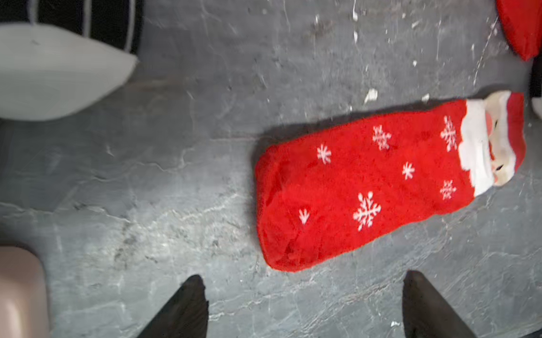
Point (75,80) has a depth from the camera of 14.0 centimetres.
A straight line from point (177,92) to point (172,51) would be 2.0 centimetres long.
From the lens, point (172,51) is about 16.0 centimetres away.
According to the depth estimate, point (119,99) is 15.8 centimetres from the camera.
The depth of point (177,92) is 16.6 centimetres.
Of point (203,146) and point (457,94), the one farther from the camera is point (457,94).
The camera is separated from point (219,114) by 17.6 centimetres.
